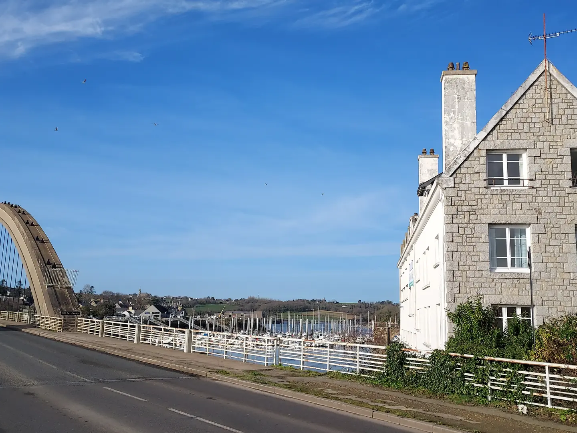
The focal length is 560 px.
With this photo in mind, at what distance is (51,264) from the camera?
2383 inches

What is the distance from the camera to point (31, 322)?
5628 cm

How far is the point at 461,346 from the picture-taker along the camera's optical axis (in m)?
17.0

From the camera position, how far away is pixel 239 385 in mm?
19306

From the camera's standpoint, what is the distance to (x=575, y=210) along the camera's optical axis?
19561mm

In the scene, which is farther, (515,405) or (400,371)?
(400,371)

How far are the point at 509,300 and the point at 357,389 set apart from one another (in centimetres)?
622

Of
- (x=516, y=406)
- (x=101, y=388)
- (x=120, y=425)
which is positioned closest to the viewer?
(x=120, y=425)

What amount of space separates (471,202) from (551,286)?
3929mm

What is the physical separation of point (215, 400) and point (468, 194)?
1115cm

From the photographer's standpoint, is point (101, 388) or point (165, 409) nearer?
point (165, 409)

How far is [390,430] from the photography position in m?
12.2

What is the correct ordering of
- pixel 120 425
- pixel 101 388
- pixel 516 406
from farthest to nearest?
1. pixel 101 388
2. pixel 516 406
3. pixel 120 425

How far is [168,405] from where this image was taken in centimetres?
1450

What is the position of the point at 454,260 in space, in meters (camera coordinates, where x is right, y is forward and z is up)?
(5.80, 19.43, -1.53)

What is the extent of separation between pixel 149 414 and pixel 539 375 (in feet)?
31.5

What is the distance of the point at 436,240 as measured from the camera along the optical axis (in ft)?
72.3

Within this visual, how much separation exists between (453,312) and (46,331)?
123ft

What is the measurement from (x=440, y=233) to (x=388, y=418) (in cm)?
895

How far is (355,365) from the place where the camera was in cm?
2077

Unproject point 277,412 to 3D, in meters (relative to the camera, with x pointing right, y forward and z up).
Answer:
(-0.26, 13.97, -4.85)

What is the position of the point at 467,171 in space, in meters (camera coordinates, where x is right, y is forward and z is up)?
(6.42, 20.06, 1.62)

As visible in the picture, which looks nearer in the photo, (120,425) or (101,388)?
(120,425)
